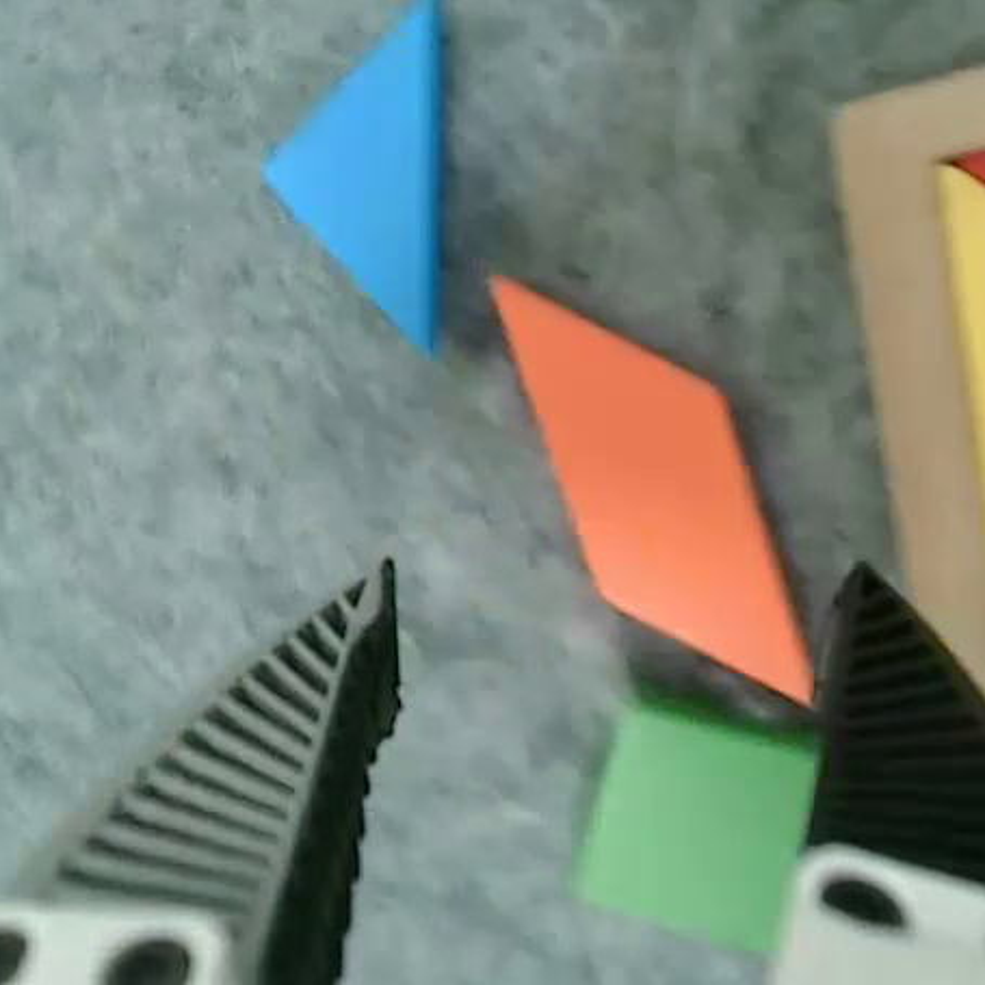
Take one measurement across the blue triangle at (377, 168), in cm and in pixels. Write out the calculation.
Physical span ≈ 2.5 cm
Edge pixels: (265, 168), (444, 168)
Span in the image = 444 − 265 = 179 px
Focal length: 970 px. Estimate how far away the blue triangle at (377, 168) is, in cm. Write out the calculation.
Distance from the camera = focal length × physical span / span in the image = 970 × 2.5 / 179 = 13.5 cm
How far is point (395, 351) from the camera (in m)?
0.147
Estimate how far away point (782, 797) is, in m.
0.142
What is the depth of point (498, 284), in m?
0.135
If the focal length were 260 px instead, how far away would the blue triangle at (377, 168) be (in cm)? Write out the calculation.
Distance from the camera = focal length × physical span / span in the image = 260 × 2.5 / 179 = 3.6 cm
